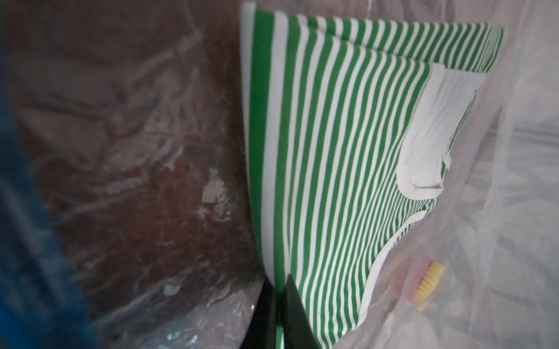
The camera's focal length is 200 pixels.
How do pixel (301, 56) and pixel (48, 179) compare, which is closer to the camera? pixel (48, 179)
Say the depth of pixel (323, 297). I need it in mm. 132
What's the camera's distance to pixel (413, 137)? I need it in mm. 135
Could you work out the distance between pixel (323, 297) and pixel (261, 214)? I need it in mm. 90
